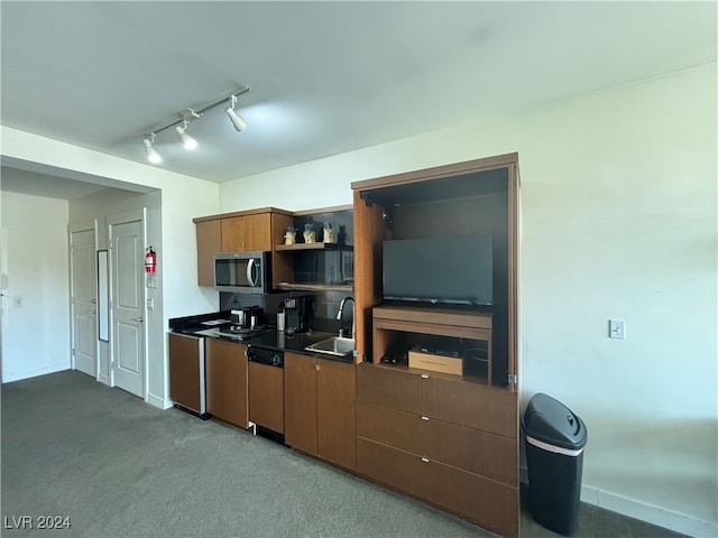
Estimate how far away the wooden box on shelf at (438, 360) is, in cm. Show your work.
Opposite edges: (407, 358), (463, 364)
Actual span ≈ 35.6 cm
Span in the image = sqrt((463 - 407)^2 + (364 - 358)^2) = 56 px
Focal length ≈ 300 px
Distance = focal length * actual span / span in the image = 300 * 35.6 / 56 = 190.7 cm
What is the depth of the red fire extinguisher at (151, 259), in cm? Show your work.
Opposite edges: (150, 245), (150, 273)
Actual span ≈ 30.6 cm
Span in the image = 273 - 245 = 28 px
Distance = focal length * actual span / span in the image = 300 * 30.6 / 28 = 327.9 cm
